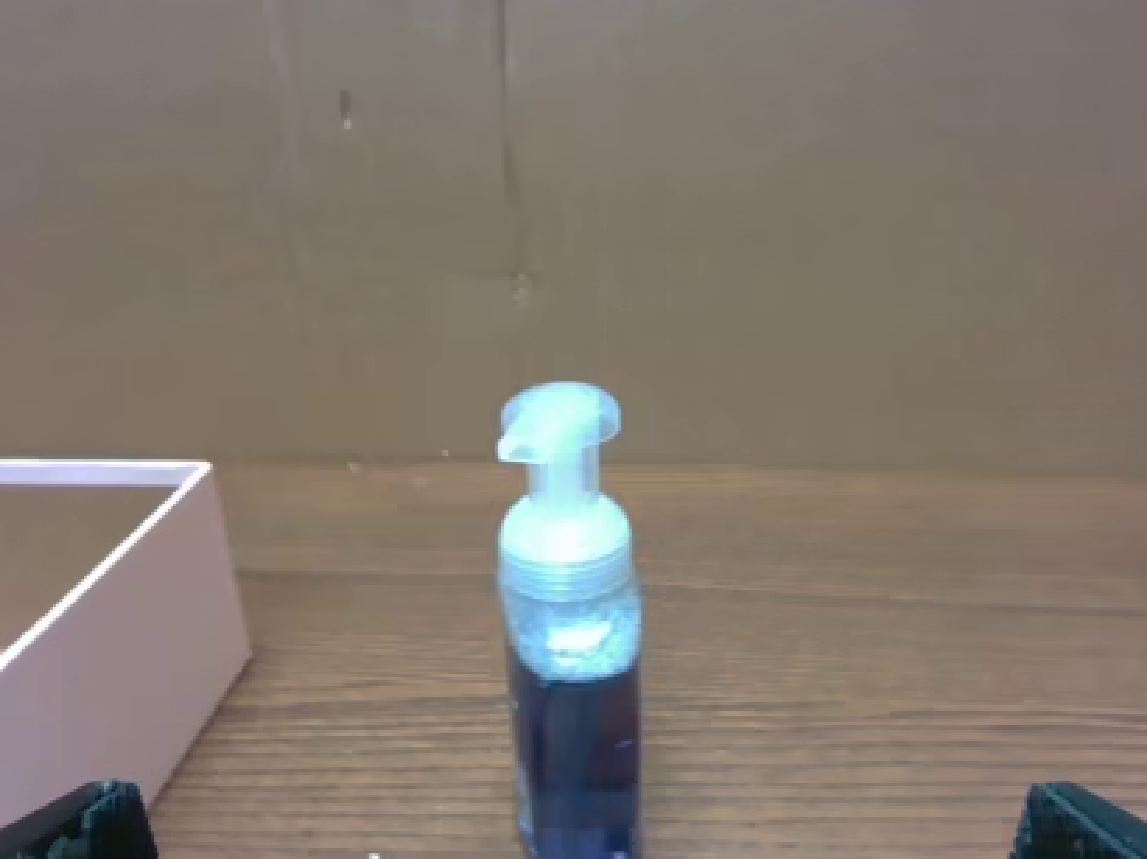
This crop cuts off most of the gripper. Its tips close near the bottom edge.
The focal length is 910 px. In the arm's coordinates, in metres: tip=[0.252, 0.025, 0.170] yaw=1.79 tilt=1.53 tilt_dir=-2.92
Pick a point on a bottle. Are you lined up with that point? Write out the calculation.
Bottle: at (566, 583)
Spot straight below the gripper: below the image
Offset right in the image ≈ -0.003 m
Offset up in the image ≈ 0.147 m
Image right, in the arm's axes = (cos(yaw), sin(yaw)) = (cos(1.79), sin(1.79)) = (-0.217, 0.976)
Image up, in the arm's axes = (-sin(yaw), cos(yaw)) = (-0.976, -0.217)
Move = offset right × image right + offset up × image up = -0.003 × (-0.217, 0.976) + 0.147 × (-0.976, -0.217) = (-0.143, -0.035) m
Target = tip + move = (0.252, 0.025) + (-0.143, -0.035) = (0.109, -0.010) m
Distance to move = √((-0.143)² + (-0.035)²) = 0.147 m
Lined up (within 0.02 m)? 0.147 ≥ 0.02, so no
